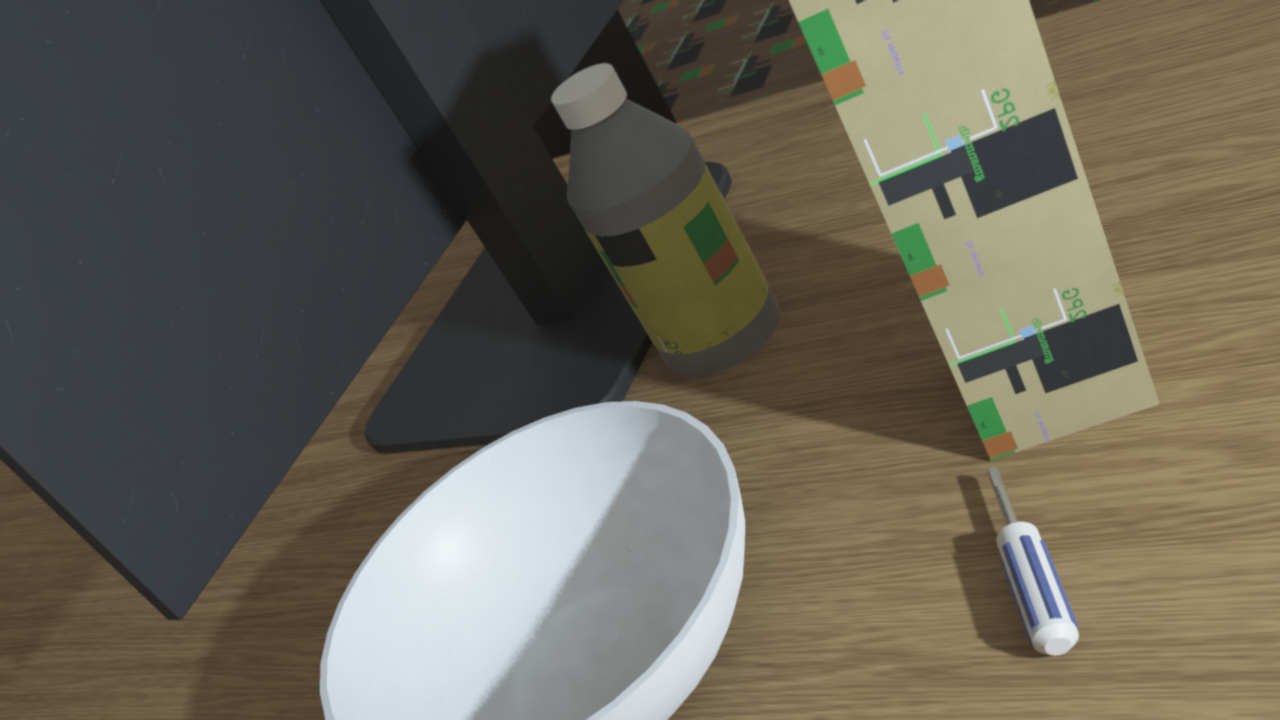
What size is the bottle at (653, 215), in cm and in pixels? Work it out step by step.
Actual size ≈ 15.2 cm
Edges: (578, 72), (733, 365)
Size in the image = √((733 - 578)² + (365 - 72)²) = 331 px
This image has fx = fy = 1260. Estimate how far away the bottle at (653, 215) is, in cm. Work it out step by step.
Depth = focal length · actual size / size in the image = 1260 · 15.2 / 331 = 57.9 cm
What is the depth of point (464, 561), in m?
0.52
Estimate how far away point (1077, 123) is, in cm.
60.9
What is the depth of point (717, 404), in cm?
57.3
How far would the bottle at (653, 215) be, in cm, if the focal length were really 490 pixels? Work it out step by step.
Depth = focal length · actual size / size in the image = 490 · 15.2 / 331 = 22.5 cm
